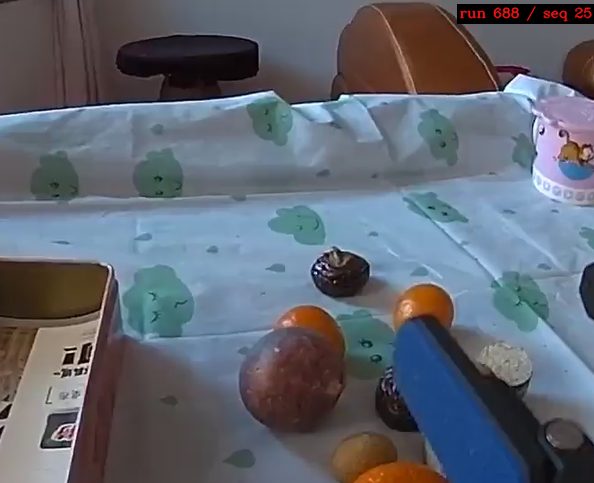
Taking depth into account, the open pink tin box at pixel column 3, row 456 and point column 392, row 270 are 27.2 cm apart.
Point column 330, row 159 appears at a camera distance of 50.5 cm.
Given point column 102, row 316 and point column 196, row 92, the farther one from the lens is point column 196, row 92.
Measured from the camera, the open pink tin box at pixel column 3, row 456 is 21.0 cm away.
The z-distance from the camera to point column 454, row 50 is 140.8 cm.
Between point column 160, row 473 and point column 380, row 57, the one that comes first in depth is point column 160, row 473.
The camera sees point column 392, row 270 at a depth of 38.2 cm.
